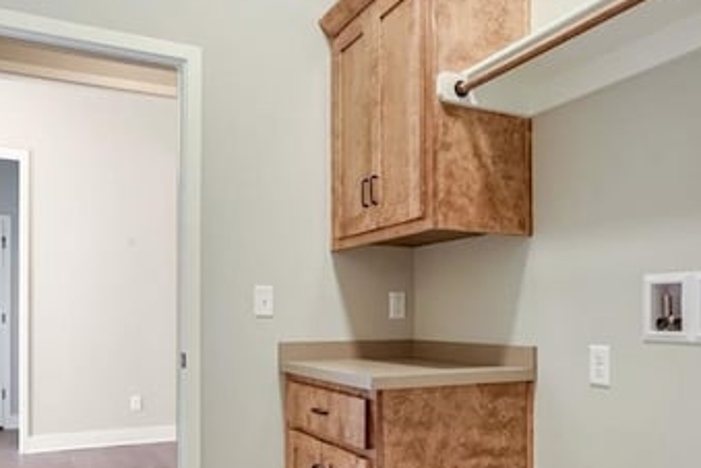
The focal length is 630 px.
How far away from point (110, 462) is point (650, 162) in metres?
4.04

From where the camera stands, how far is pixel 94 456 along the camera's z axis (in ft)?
14.8

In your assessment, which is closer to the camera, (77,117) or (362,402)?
(362,402)

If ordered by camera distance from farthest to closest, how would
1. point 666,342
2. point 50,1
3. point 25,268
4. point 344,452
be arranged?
point 25,268
point 50,1
point 344,452
point 666,342

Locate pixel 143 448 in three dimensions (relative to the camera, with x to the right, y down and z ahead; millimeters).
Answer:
(-1631, 1699, 4781)

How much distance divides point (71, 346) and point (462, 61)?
4091 millimetres

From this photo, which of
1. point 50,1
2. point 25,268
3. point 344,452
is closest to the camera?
point 344,452

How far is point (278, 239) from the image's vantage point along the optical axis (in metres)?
2.46

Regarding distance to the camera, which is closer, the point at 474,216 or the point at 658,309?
the point at 658,309

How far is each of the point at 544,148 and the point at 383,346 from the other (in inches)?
40.7

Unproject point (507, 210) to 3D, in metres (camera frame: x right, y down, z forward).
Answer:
(0.51, -0.07, 2.04)

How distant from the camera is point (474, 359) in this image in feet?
7.36

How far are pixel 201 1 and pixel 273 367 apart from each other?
4.60 ft

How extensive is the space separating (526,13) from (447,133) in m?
0.54

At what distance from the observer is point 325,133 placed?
8.46 ft

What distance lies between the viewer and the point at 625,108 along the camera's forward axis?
5.87 feet

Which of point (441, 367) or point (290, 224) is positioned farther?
point (290, 224)

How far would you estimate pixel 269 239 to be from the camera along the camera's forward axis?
2440mm

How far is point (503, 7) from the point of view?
7.00ft

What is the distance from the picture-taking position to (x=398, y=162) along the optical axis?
6.86 ft

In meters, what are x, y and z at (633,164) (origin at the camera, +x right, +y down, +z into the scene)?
(0.78, -0.18, 1.75)

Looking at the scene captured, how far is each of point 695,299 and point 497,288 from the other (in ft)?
2.42

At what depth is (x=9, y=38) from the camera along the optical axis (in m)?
2.21
